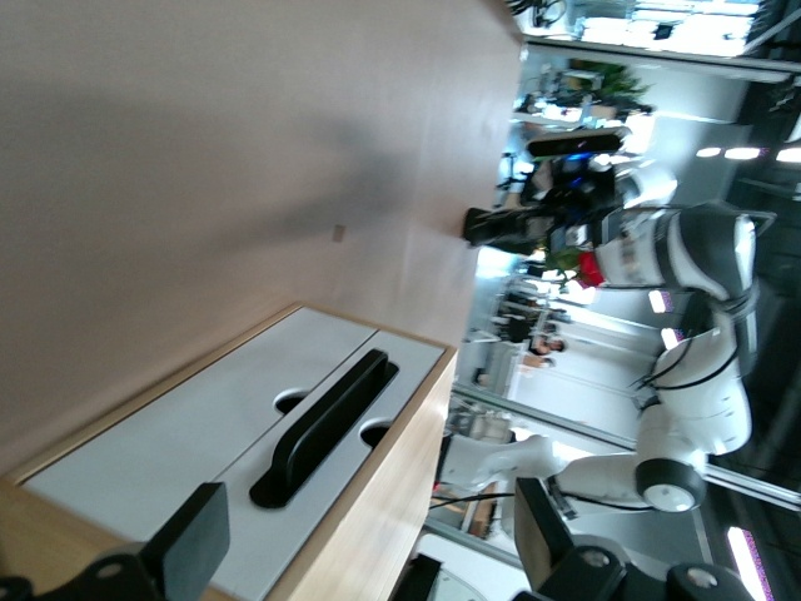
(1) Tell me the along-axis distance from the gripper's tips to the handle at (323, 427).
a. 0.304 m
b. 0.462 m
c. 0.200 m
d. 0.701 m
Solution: c
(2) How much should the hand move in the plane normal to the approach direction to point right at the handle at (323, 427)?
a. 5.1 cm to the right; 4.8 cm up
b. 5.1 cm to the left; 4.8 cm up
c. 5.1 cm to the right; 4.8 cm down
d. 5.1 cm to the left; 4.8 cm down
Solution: d
